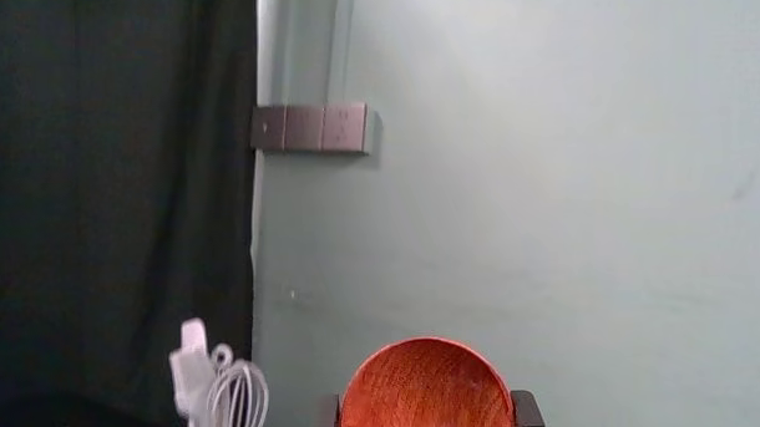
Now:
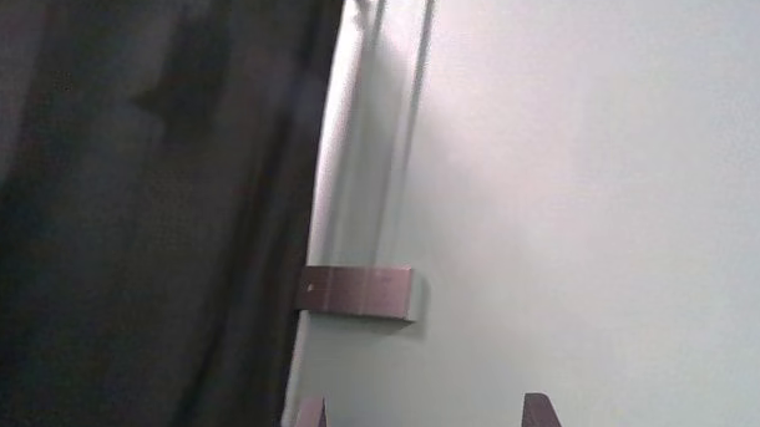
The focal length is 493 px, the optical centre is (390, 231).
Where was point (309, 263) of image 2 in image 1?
[259, 103]
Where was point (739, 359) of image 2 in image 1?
[637, 167]
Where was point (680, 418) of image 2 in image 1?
[590, 215]
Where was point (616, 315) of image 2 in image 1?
[546, 138]
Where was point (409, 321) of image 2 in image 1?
[365, 154]
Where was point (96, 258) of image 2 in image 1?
[44, 101]
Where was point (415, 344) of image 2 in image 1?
[373, 174]
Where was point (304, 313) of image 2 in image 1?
[259, 151]
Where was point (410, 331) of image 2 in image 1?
[366, 163]
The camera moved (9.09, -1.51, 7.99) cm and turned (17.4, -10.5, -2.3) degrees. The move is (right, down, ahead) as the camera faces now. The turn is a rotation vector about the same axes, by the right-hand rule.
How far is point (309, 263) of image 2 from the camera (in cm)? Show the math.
Same point in image 1: (259, 103)
Lens distortion: small
Without the rotation = (259, 103) rotated by (-17.4, 10.5, 2.3) degrees = (357, 254)
Shift in x = 357 - 309 = 48 px
Pixels from centre = 357 - 390 = -33 px
Depth = (focal length × move right - pixels from centre × move ahead) / shift = (493 × 9.09 - (-33) × 7.99) / 48 = (4481.37 - (-263.67)) / 48 = 4745.04 / 48 = 98.9 cm
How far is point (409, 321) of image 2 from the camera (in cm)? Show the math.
Same point in image 1: (365, 154)
Lens distortion: small
Without the rotation = (365, 154) rotated by (-17.4, 10.5, 2.3) degrees = (457, 306)
Shift in x = 457 - 409 = 48 px
Pixels from centre = 457 - 390 = 67 px
Depth = (focal length × move right - pixels from centre × move ahead) / shift = (493 × 9.09 - 67 × 7.99) / 48 = (4481.37 - 535.33) / 48 = 3946.04 / 48 = 82.2 cm
